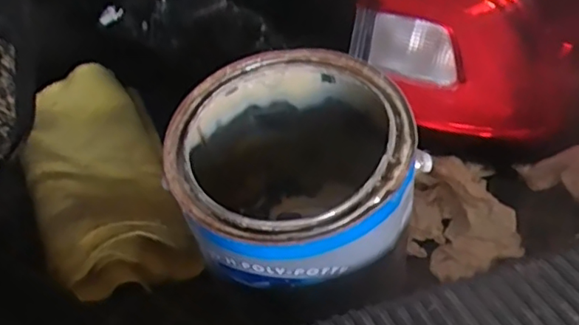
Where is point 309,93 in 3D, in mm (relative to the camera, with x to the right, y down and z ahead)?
(15, -52, 442)

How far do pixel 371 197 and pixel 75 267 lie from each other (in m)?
0.236

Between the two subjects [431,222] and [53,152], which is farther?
[53,152]

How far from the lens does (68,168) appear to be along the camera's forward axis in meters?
0.564

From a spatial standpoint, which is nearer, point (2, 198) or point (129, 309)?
point (2, 198)

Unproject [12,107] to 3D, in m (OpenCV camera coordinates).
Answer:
(-0.204, -0.040, 0.431)

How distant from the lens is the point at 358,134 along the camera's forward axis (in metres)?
0.498

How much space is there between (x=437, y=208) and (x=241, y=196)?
17.7 cm

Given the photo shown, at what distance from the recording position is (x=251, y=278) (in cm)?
36.7

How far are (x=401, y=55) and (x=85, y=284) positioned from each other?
35.1 centimetres

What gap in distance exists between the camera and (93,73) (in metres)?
0.641

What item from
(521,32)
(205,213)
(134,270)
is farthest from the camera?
(521,32)

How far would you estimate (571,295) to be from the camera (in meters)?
0.309

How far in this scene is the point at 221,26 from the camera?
24.81 inches

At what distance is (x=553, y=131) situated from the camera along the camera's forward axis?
0.546 m

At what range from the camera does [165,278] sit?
464 millimetres

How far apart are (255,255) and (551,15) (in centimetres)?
35.5

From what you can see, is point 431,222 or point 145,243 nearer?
point 145,243

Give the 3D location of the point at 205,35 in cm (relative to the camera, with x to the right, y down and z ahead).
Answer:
(-8.8, -13.3, 62.2)

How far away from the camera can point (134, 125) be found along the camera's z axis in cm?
61.6

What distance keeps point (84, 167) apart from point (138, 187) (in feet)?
0.205

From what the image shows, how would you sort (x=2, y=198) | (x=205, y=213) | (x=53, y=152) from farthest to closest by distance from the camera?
1. (x=53, y=152)
2. (x=2, y=198)
3. (x=205, y=213)

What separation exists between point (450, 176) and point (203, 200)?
25.4cm
